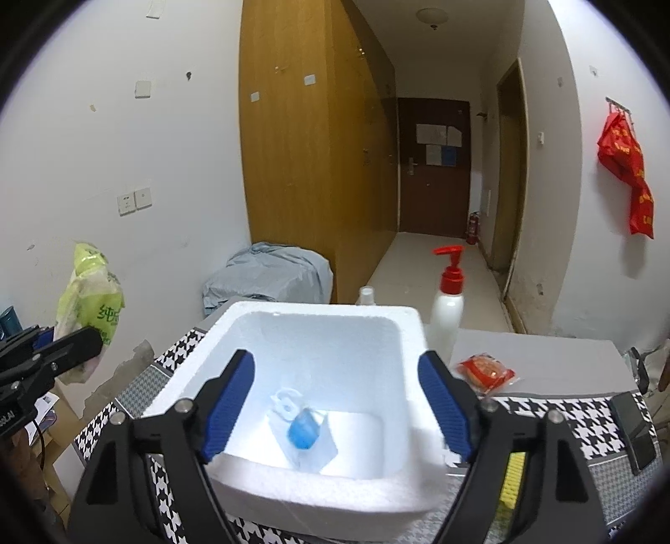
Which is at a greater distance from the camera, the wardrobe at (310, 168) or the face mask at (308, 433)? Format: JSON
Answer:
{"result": "wardrobe"}
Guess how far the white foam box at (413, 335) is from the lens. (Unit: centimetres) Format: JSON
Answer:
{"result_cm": 18.8}
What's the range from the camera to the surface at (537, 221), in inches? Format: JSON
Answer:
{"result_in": 49.2}
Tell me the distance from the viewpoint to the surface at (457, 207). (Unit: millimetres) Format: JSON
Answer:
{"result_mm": 3281}
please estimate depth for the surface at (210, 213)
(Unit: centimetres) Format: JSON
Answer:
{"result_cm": 124.6}
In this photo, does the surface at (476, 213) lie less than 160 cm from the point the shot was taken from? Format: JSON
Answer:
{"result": false}
